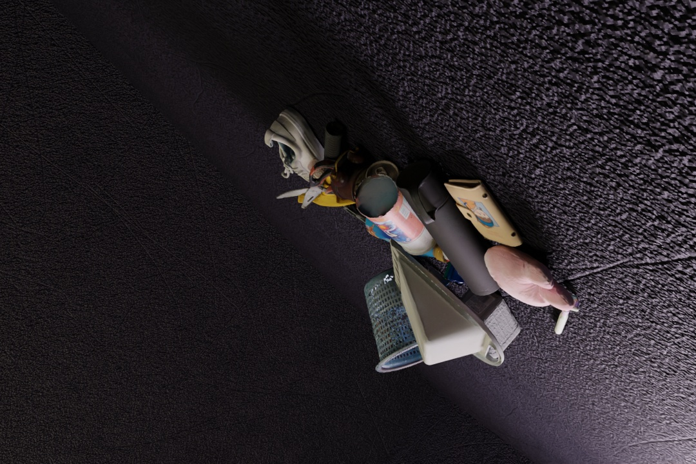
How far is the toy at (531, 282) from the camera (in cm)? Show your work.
Opposite edges: (486, 251), (578, 309)
True size across the line of sight ~ 15.7 cm
Size in the image = sqrt((578 - 486)**2 + (309 - 251)**2) = 109 px
Focal length ~ 590 px
Depth = focal length * true size / size in the image = 590 * 15.7 / 109 = 85.0 cm
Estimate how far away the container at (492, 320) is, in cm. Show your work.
Opposite edges: (468, 290), (511, 343)
True size across the line of sight ~ 13.3 cm
Size in the image = sqrt((511 - 468)**2 + (343 - 290)**2) = 68 px
Depth = focal length * true size / size in the image = 590 * 13.3 / 68 = 115.4 cm
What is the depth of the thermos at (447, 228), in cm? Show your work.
Opposite edges: (407, 165), (496, 291)
True size across the line of sight ~ 23.2 cm
Size in the image = sqrt((496 - 407)**2 + (291 - 165)**2) = 154 px
Depth = focal length * true size / size in the image = 590 * 23.2 / 154 = 88.9 cm
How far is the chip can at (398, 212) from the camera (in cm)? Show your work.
Opposite edges: (366, 178), (418, 255)
True size across the line of sight ~ 15.0 cm
Size in the image = sqrt((418 - 366)**2 + (255 - 178)**2) = 93 px
Depth = focal length * true size / size in the image = 590 * 15.0 / 93 = 95.2 cm
